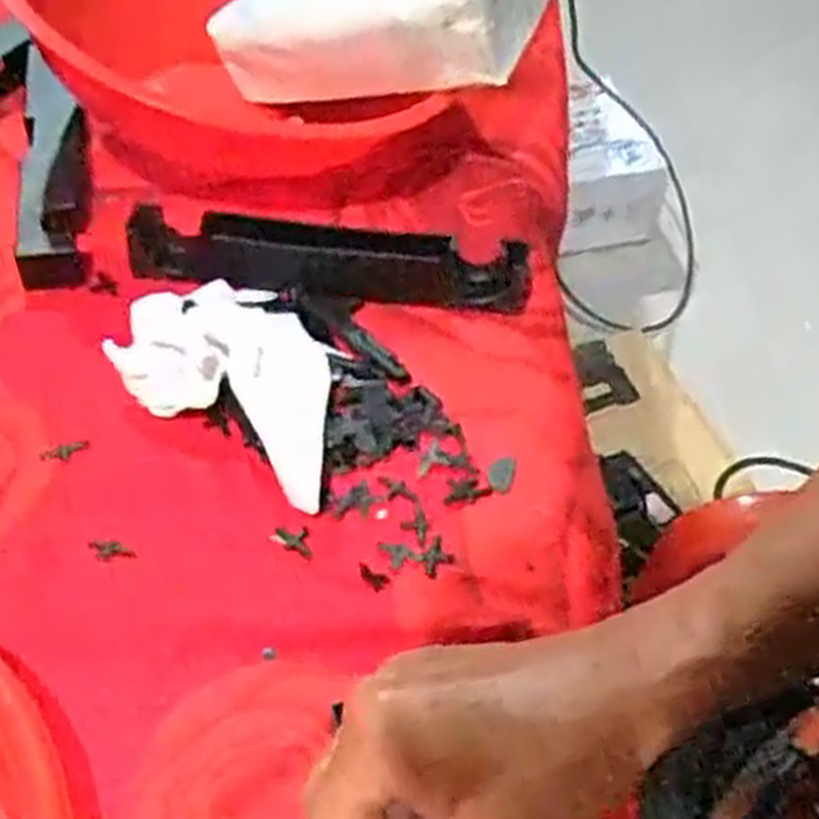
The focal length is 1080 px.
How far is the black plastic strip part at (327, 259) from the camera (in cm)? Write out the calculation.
Edges: (127, 238), (530, 282)
Actual span: about 19.6 cm
Span in the image = sqrt((530 - 127)^2 + (282 - 238)^2) = 405 px
Distance = focal length * actual span / span in the image = 1080 * 19.6 / 405 = 52.3 cm
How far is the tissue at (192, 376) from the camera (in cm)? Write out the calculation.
Edges: (102, 340), (322, 485)
Actual span: about 11.5 cm
Span in the image = sqrt((322 - 102)^2 + (485 - 340)^2) = 263 px
Distance = focal length * actual span / span in the image = 1080 * 11.5 / 263 = 47.2 cm
